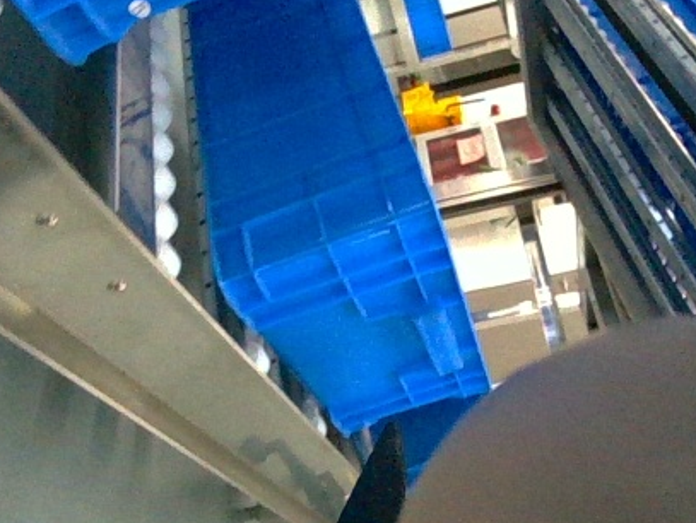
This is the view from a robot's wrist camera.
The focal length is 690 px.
point column 421, row 479 distance from viewpoint (metres):
0.079
depth to point column 313, row 381 (metres):
0.619
sensor-to-point column 618, row 47 distance (metres):
1.118
point column 348, row 31 depth value (metres):
0.639
